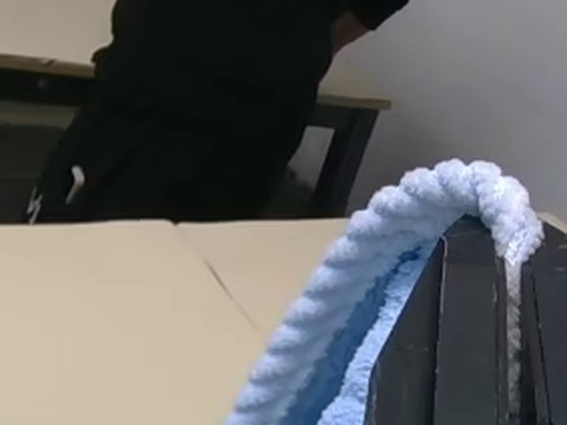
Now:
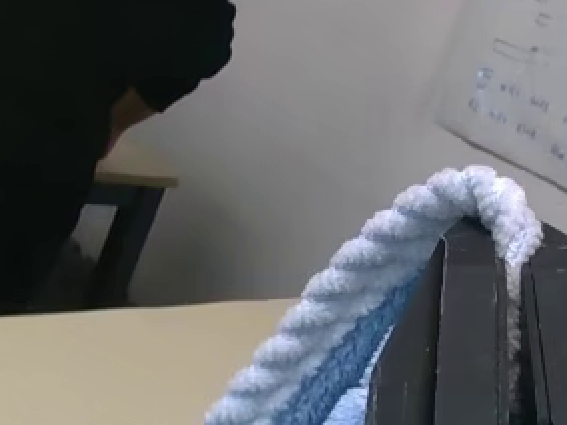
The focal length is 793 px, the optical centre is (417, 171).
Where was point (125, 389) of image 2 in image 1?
hidden
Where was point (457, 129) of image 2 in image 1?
out of view
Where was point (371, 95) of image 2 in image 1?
out of view
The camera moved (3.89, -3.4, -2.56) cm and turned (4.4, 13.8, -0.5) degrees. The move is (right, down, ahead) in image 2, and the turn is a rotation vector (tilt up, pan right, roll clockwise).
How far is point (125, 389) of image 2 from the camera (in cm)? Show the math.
Same point in image 1: hidden, so can't triangulate
Depth by eye ≈ 73.6 cm
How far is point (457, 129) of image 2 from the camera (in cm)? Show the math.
Same point in image 1: out of view, so can't triangulate
Depth by eye ≈ 159.3 cm
